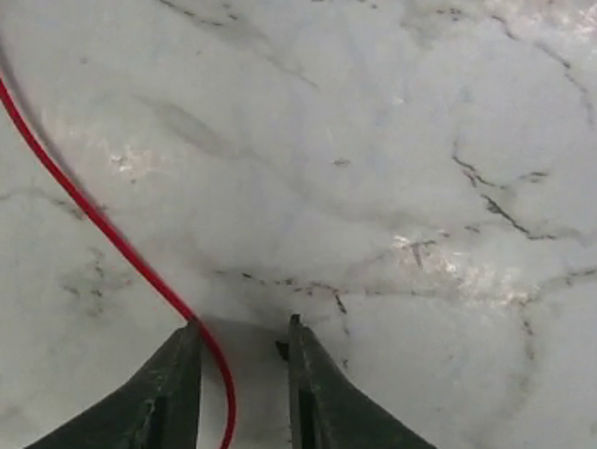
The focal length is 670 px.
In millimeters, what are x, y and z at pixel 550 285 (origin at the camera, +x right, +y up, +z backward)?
(55, -13, -147)

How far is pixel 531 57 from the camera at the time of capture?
13.2 cm

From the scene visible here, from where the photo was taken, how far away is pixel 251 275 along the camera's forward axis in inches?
5.76

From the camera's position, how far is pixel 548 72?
132 millimetres

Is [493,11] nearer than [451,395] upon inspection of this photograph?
Yes

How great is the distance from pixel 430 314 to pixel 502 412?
0.032 m

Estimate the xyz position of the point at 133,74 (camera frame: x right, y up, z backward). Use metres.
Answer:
(-0.033, 0.030, -0.132)

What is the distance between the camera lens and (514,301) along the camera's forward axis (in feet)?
0.486

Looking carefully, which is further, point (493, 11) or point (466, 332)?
point (466, 332)

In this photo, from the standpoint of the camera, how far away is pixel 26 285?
5.79 inches

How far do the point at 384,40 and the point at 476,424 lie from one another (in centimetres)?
9.1

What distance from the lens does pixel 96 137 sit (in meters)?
0.136

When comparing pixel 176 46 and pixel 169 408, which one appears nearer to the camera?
pixel 169 408

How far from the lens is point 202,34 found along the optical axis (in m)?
0.130

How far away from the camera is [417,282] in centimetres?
14.7

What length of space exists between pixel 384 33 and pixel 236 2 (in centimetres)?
2.9

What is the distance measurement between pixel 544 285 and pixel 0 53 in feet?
0.403
